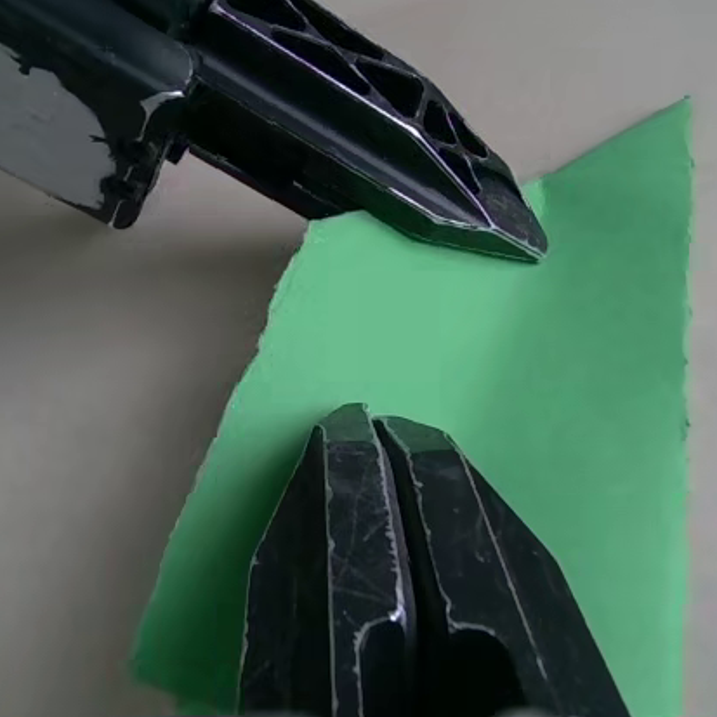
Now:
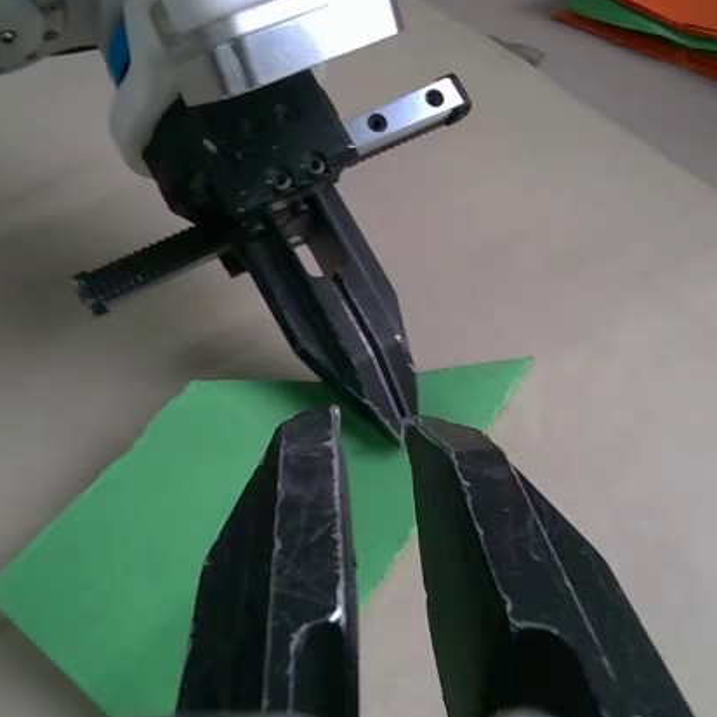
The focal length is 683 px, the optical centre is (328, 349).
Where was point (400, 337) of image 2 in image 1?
moved
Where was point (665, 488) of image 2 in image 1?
out of view
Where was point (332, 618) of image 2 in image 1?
on the gripper
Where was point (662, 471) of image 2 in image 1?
out of view
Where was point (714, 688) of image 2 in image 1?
out of view
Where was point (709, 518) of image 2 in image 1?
out of view
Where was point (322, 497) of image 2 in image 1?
on the gripper
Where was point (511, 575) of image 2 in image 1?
on the gripper
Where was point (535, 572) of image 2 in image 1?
on the gripper
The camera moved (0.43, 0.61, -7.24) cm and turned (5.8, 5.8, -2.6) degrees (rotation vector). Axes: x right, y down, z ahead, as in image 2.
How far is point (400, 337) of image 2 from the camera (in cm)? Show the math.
Same point in image 1: it moved, so can't triangulate
Estimated depth ≈ 20.2 cm
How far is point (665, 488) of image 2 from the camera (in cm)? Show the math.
Same point in image 1: out of view, so can't triangulate
Estimated depth ≈ 19.9 cm
